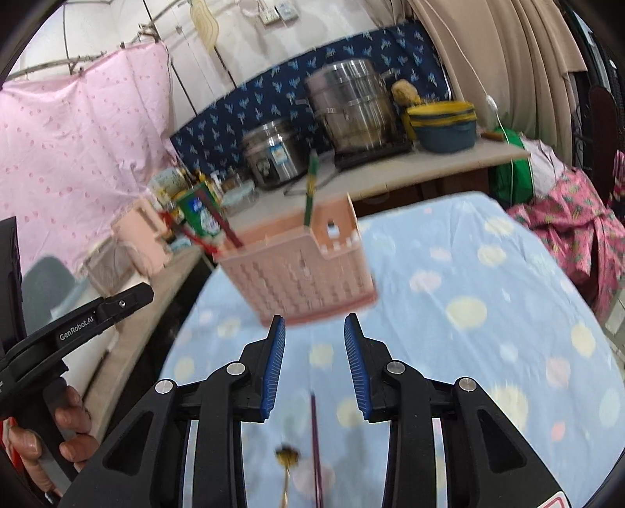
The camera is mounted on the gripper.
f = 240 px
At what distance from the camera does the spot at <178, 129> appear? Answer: Somewhere near 103.9 cm.
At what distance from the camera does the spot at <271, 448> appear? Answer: Somewhere near 21.1 cm.
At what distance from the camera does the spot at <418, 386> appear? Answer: Somewhere near 6.6 cm.
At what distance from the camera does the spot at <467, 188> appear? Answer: Somewhere near 66.0 cm.
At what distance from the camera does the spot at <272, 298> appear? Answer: Somewhere near 32.7 cm.
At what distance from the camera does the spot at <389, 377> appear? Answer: Somewhere near 7.2 cm.
